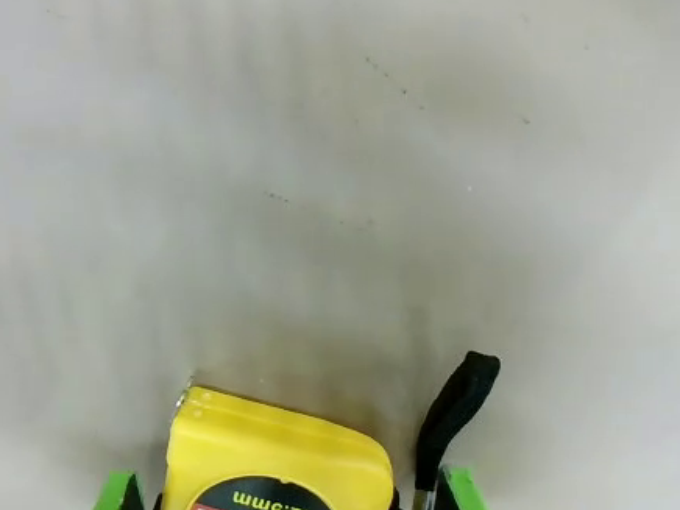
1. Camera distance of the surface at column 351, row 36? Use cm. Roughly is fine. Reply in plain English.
The photo places the surface at column 351, row 36 at a depth of 12 centimeters.
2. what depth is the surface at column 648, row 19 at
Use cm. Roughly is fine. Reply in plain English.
In camera coordinates, the surface at column 648, row 19 has a depth of 12 centimeters.
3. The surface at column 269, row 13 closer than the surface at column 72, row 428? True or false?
True
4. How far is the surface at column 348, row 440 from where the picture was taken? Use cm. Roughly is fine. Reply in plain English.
Judging by eye, the surface at column 348, row 440 is 14 centimeters from the camera.
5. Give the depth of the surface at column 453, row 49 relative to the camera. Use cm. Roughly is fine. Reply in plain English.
The z-distance from the camera to the surface at column 453, row 49 is 12 centimeters.
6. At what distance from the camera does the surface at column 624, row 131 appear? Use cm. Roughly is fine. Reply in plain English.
The surface at column 624, row 131 sits 13 centimeters from the camera.
